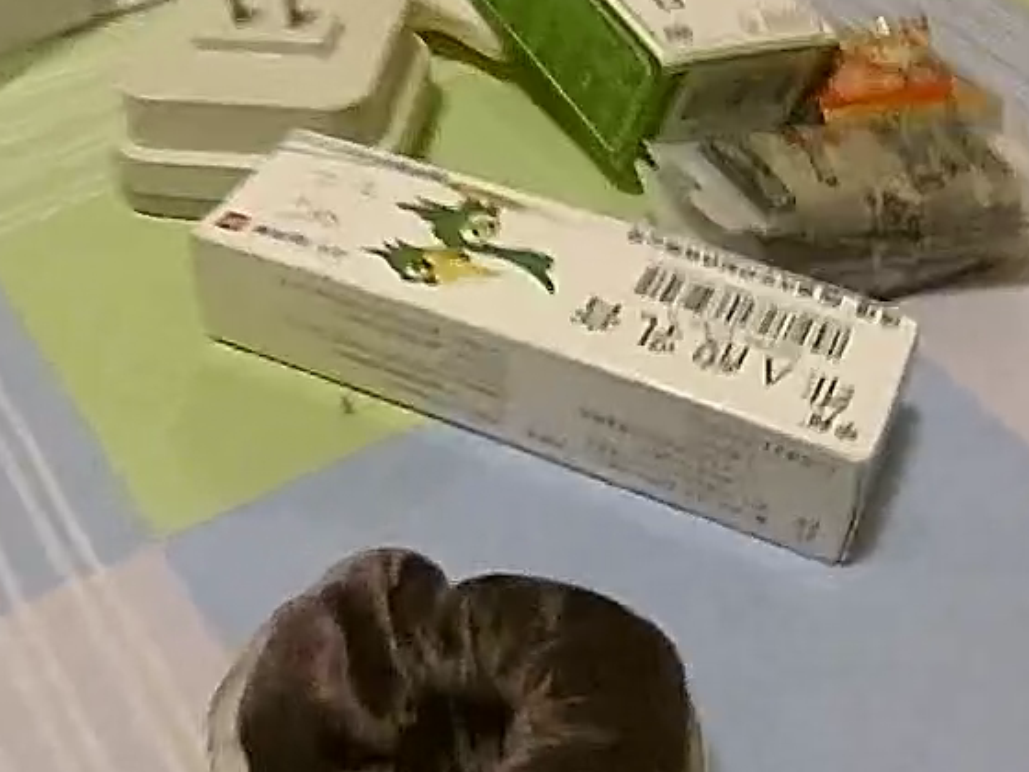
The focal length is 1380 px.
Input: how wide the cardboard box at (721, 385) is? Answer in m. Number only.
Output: 0.044
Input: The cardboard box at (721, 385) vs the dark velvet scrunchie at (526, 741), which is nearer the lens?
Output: dark velvet scrunchie
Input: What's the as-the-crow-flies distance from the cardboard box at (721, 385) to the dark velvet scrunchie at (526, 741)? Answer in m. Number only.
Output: 0.081
